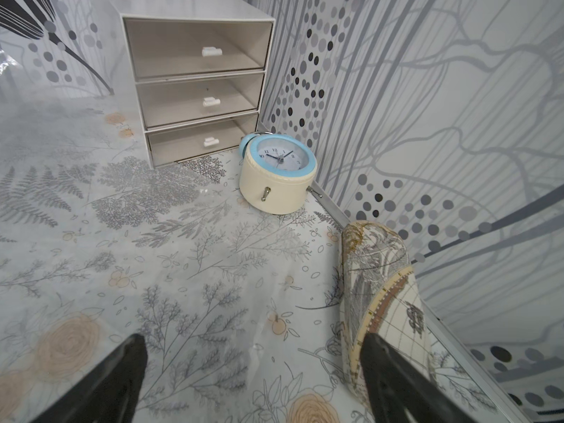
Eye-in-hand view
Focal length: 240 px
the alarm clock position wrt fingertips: Right 2.7 cm, up 1.5 cm, forward 20.0 cm
